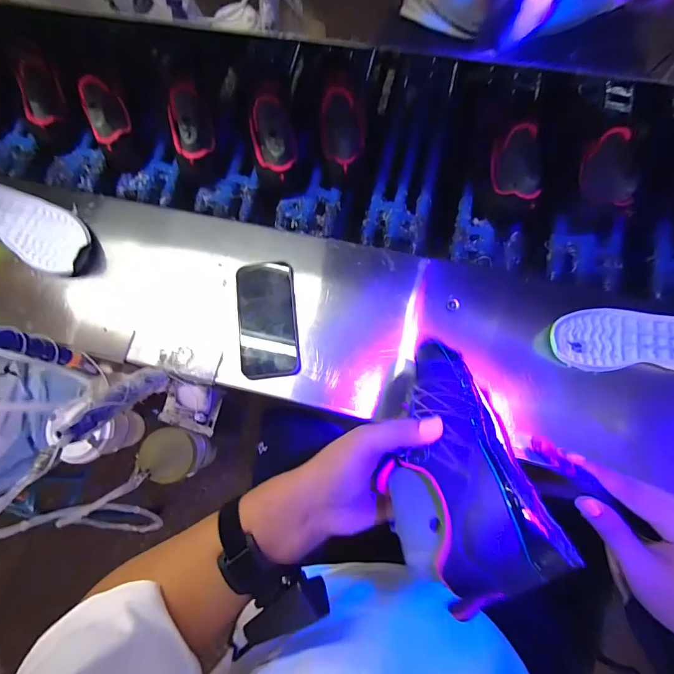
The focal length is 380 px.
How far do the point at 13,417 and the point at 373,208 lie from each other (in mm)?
676

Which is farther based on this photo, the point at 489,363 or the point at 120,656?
the point at 489,363

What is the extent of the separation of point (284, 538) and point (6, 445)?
1.885 ft

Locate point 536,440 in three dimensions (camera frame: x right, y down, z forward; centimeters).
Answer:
(15.8, 8.3, 30.4)

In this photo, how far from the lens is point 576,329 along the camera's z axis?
506mm

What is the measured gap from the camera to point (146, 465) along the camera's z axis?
0.530m

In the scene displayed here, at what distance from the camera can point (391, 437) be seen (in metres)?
0.277

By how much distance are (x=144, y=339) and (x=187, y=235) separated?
17.4 cm

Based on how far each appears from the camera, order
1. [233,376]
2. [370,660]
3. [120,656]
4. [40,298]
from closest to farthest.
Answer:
1. [120,656]
2. [370,660]
3. [233,376]
4. [40,298]

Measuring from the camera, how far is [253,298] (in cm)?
52.7

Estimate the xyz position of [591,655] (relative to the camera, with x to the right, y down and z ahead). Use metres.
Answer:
(0.339, 0.428, 0.506)

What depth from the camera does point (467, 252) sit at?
0.591m

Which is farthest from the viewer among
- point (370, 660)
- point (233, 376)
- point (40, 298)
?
point (40, 298)

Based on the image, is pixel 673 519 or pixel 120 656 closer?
pixel 120 656

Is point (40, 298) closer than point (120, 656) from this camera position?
No

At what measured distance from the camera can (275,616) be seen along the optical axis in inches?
11.12

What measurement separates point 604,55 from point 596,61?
17 millimetres

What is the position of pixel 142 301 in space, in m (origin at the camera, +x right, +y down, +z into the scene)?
(-0.290, -0.052, 0.553)

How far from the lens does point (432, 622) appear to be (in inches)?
14.10

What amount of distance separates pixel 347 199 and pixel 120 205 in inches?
14.42

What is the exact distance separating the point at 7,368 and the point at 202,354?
39.7cm

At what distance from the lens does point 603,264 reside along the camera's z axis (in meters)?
0.582

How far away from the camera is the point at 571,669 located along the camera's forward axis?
1.646ft
